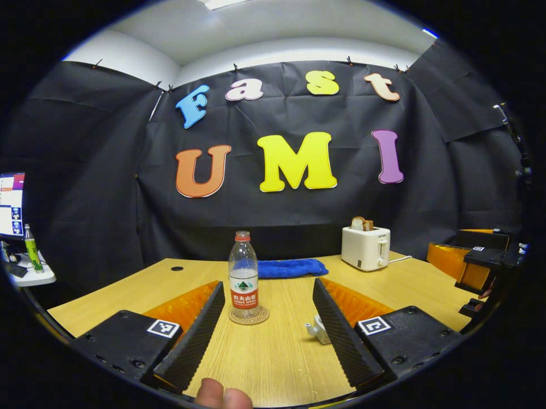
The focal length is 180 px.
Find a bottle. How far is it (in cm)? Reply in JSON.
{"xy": [242, 257], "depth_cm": 28.7}
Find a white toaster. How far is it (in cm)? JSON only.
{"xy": [366, 245], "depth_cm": 46.7}
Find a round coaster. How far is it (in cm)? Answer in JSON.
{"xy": [247, 321], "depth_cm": 27.3}
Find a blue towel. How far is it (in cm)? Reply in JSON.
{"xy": [285, 268], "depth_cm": 52.9}
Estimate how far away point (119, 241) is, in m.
0.580
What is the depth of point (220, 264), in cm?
64.3
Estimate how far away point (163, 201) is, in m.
0.711
